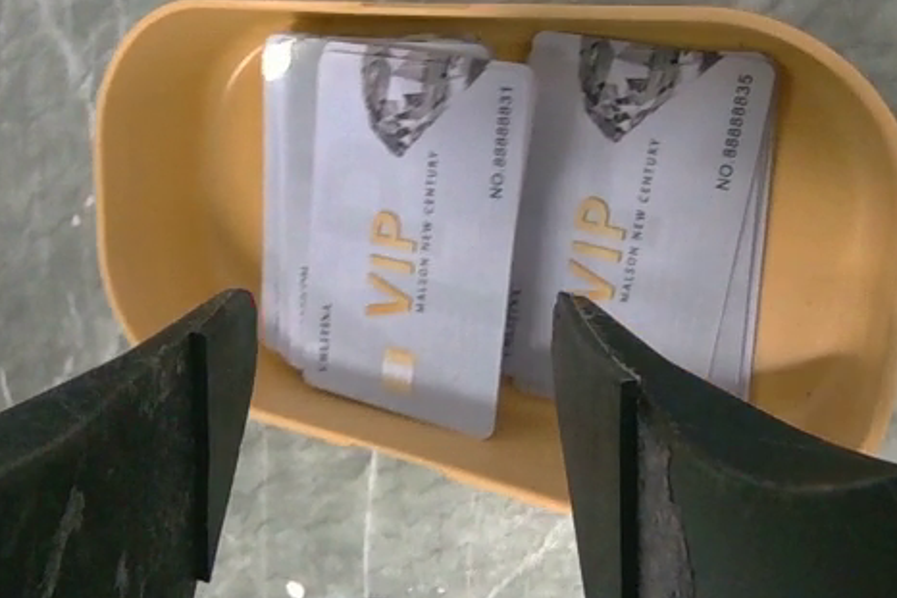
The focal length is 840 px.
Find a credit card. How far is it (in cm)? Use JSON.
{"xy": [422, 129], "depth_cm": 19.0}
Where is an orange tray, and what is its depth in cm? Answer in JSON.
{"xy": [178, 104], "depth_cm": 23.2}
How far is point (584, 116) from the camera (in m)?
0.191
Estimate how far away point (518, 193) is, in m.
0.182
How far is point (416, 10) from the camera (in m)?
0.183
